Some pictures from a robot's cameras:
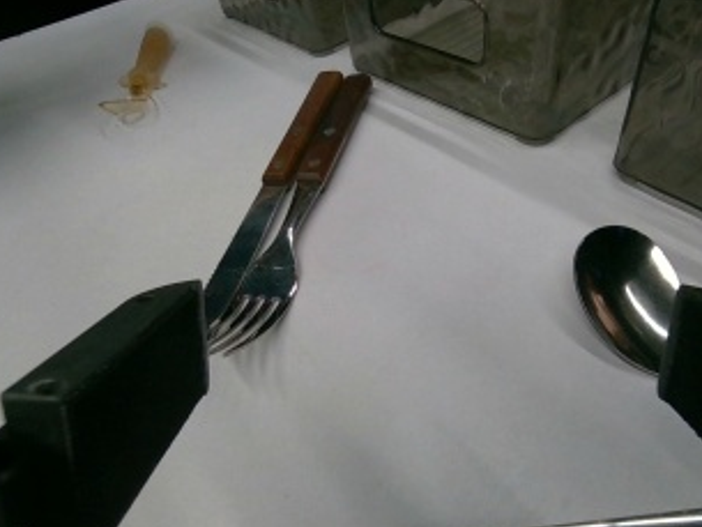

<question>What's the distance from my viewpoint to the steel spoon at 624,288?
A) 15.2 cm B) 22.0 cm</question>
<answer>A</answer>
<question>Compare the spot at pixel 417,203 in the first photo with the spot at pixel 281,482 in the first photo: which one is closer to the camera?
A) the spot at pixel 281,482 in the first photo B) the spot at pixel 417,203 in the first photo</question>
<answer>A</answer>
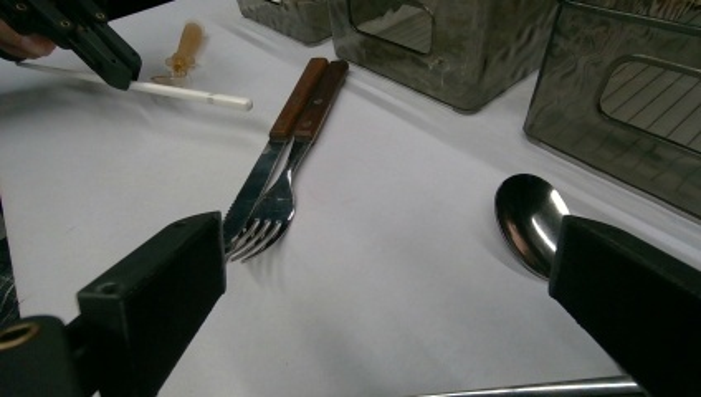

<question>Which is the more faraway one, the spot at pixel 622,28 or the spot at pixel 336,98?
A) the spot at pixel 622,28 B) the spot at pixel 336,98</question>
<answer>B</answer>
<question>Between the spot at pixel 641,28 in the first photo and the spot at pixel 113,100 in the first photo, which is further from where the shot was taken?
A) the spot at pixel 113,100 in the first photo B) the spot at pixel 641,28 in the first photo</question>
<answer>A</answer>
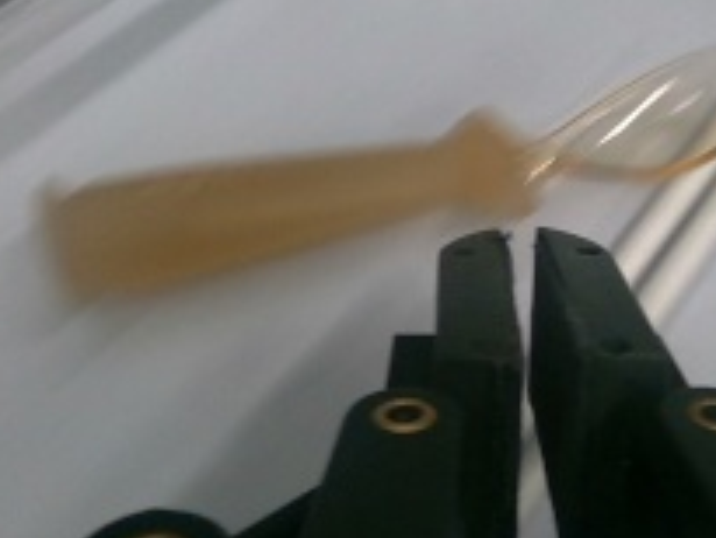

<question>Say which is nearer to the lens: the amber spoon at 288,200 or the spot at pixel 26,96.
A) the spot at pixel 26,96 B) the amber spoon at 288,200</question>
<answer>B</answer>
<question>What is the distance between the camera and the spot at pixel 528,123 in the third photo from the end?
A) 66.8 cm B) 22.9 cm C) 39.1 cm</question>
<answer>B</answer>
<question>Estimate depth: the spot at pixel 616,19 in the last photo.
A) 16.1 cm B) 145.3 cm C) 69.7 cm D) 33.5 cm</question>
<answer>A</answer>
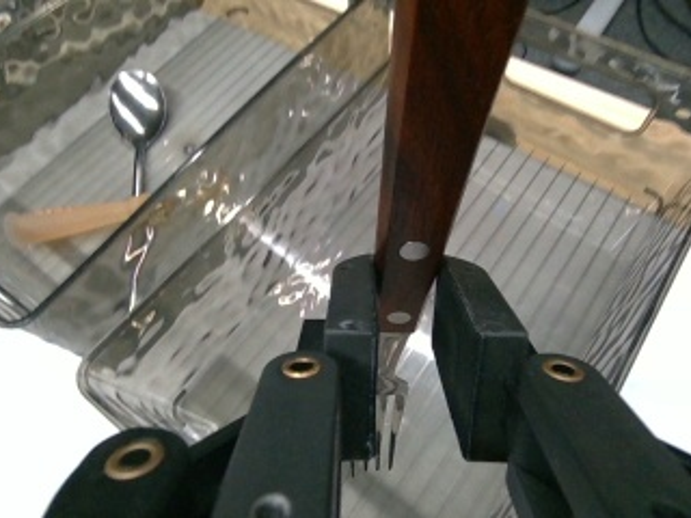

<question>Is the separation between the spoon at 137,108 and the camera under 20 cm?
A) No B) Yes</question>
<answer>A</answer>
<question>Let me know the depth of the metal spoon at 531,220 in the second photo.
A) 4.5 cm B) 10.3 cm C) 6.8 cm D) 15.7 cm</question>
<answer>D</answer>
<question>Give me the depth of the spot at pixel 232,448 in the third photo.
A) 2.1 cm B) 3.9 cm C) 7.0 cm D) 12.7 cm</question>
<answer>D</answer>
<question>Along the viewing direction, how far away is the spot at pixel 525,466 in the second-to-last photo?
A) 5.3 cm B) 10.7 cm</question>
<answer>B</answer>
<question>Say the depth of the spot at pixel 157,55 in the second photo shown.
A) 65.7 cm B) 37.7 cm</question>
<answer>B</answer>
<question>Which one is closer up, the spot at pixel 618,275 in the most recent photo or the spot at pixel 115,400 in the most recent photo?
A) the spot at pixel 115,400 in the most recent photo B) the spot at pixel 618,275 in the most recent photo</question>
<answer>A</answer>
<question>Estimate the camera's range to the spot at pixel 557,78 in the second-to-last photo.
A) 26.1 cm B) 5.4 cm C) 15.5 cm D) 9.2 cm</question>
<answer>C</answer>
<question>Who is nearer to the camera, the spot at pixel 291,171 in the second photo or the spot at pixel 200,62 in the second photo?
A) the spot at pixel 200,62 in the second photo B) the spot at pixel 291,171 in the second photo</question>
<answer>B</answer>
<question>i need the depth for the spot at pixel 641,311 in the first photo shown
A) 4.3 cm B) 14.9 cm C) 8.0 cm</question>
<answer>B</answer>
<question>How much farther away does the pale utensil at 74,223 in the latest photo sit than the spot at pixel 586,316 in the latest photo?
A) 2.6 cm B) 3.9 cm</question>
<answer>B</answer>
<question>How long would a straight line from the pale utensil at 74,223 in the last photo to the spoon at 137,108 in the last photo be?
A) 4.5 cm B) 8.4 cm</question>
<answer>B</answer>
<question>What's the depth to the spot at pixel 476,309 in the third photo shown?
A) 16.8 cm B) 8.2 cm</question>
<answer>B</answer>
